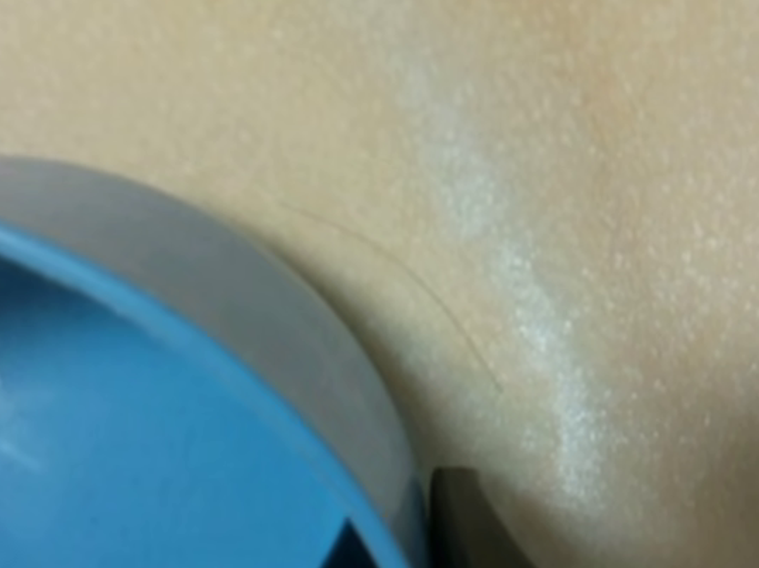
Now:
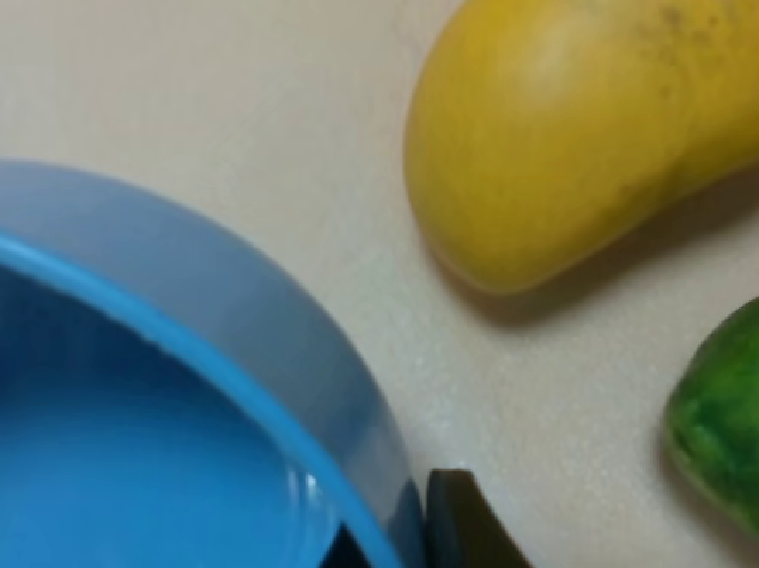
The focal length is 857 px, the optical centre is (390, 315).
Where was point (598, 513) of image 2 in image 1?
out of view
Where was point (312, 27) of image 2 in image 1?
out of view
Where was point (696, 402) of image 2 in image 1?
out of view
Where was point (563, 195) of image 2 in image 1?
out of view
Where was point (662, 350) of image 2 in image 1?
out of view
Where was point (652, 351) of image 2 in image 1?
out of view
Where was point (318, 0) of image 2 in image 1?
out of view
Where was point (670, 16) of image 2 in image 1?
out of view
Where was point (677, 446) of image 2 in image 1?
out of view
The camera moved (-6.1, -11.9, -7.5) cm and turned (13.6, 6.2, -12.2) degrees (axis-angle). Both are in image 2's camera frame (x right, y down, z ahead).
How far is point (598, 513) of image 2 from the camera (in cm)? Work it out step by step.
Match in image 1: out of view, so can't triangulate
Estimated depth ≈ 20.1 cm
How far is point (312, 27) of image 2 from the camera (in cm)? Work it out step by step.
Match in image 1: out of view, so can't triangulate
Estimated depth ≈ 20.0 cm
